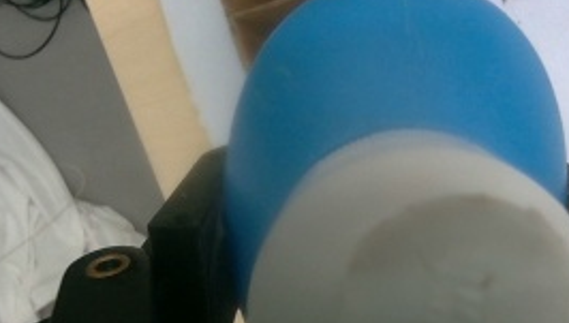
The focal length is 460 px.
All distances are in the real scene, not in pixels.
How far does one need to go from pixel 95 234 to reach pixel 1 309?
1.248 feet

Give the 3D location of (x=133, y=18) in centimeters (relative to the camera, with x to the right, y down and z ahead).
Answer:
(-15.2, -14.7, 48.9)

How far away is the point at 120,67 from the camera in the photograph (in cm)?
50.5

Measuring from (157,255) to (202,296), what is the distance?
0.033 ft

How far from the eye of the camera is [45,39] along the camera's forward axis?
1261mm

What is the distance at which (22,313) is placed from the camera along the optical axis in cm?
141.6

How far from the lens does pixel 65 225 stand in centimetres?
132.6

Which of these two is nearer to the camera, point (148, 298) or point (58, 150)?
point (148, 298)

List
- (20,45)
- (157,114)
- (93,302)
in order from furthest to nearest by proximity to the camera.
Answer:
(20,45) → (157,114) → (93,302)

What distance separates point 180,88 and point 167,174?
0.094 meters

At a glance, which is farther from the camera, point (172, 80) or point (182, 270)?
point (172, 80)

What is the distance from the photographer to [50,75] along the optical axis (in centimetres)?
128.3

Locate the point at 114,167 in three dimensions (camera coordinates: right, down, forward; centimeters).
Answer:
(-45.2, 1.7, 129.5)

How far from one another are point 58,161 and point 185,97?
987 mm

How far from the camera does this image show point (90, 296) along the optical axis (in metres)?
0.068

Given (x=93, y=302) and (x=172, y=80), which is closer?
(x=93, y=302)

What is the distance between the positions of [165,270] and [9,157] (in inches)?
56.62

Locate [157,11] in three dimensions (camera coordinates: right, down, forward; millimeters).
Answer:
(-127, -151, 480)

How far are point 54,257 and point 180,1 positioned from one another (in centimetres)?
112.2

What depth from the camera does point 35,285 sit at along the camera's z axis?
139.3cm

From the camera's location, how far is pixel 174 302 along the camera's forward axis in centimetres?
7.9

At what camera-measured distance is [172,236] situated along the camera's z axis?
77mm

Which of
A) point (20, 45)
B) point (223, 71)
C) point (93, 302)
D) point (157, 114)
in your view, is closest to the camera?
point (93, 302)
